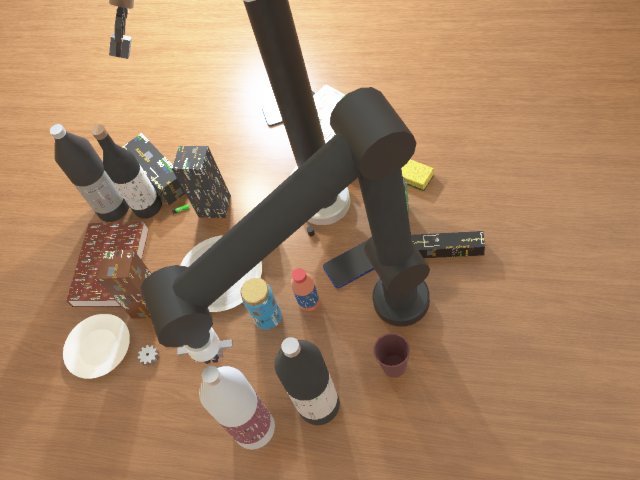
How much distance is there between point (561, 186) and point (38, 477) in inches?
52.00

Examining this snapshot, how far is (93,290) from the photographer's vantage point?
5.276 ft

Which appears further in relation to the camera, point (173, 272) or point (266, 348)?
point (266, 348)

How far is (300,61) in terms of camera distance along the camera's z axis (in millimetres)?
1264

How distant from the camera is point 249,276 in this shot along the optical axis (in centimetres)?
158.9

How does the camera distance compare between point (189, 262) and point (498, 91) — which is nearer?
point (189, 262)

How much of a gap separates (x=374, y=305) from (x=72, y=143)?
768 mm

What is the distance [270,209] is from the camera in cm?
104.2

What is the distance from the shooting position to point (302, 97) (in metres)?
1.323

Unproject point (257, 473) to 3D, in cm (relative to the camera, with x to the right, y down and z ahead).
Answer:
(-12.4, 46.5, 135.8)

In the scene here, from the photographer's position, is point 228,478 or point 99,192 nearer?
point 228,478

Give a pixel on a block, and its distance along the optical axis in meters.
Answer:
(124, 46), 1.518 meters

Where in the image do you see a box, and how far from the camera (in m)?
(156, 168), 1.733 m

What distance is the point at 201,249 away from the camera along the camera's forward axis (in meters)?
1.647

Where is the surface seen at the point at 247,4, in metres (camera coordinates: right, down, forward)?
(-0.121, -0.395, 1.143)

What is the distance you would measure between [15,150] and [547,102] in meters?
1.462

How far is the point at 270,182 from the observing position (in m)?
1.738

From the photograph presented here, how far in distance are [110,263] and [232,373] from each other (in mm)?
420

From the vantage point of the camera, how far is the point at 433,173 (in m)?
1.659
